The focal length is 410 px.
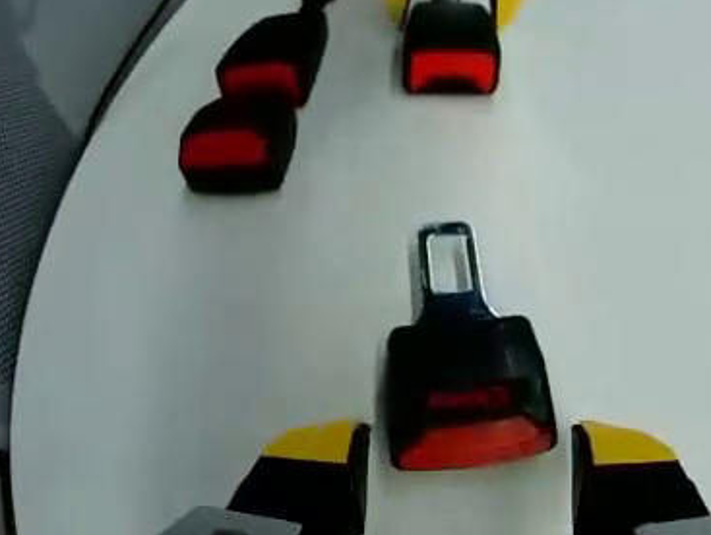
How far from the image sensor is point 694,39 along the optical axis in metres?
0.216

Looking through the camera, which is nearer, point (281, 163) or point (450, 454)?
point (450, 454)

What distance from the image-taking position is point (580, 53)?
0.214 metres

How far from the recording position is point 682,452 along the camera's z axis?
11.2cm

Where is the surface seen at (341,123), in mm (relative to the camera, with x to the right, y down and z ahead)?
(-9, -74, 206)

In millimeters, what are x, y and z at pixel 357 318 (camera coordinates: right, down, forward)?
(0, 20, 160)

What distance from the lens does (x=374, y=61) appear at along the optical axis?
0.227m

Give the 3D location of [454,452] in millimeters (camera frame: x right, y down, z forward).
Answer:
(27, 56, 113)

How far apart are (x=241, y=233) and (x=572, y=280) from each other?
0.146 metres

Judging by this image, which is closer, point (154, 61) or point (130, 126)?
point (130, 126)

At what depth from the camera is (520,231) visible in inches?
6.50

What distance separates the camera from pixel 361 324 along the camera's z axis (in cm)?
15.9

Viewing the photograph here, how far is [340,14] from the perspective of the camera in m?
0.258

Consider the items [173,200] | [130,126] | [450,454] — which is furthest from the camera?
[130,126]

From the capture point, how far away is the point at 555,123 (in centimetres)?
18.9

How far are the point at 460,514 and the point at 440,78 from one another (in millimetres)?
197

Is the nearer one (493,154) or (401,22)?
(493,154)

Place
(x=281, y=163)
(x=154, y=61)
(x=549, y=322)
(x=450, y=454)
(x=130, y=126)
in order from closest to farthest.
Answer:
1. (x=450, y=454)
2. (x=549, y=322)
3. (x=281, y=163)
4. (x=130, y=126)
5. (x=154, y=61)

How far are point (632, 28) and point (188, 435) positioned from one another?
0.385 m

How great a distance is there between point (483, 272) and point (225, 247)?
0.114 metres

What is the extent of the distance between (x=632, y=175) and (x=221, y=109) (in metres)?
0.206

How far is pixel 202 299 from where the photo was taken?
0.567 feet

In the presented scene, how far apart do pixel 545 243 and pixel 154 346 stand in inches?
6.99
